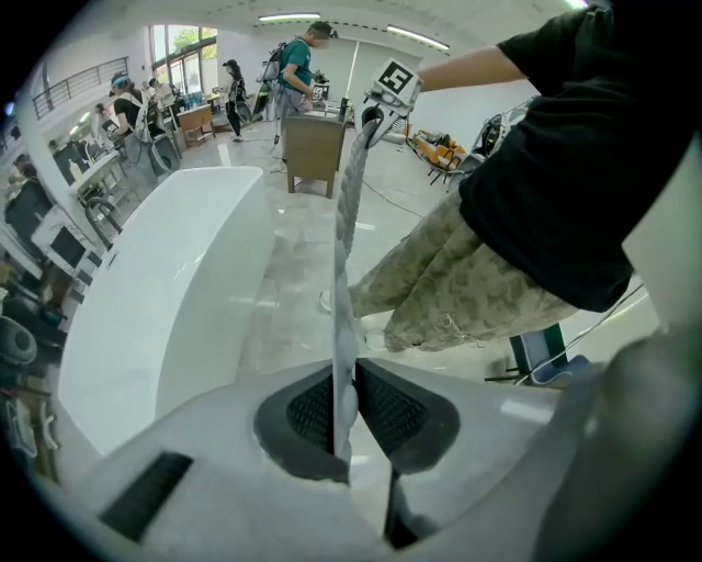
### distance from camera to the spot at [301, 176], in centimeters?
143.5

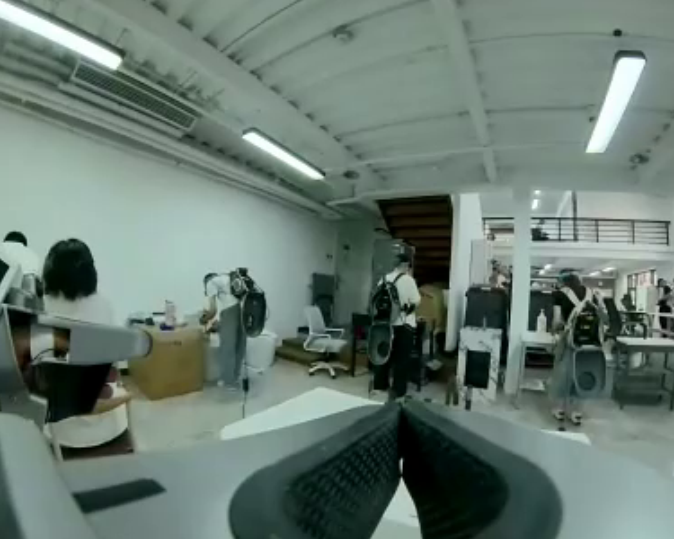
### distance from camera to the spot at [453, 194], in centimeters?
379.6

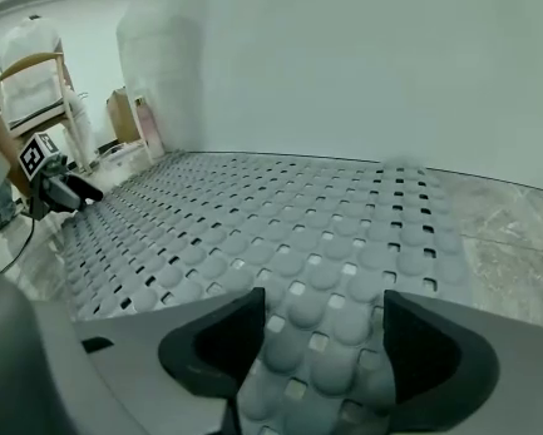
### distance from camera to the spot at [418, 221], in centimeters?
11.5

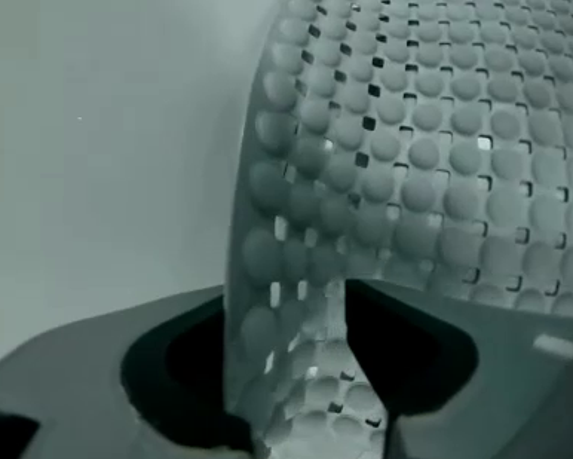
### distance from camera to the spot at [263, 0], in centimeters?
10.3

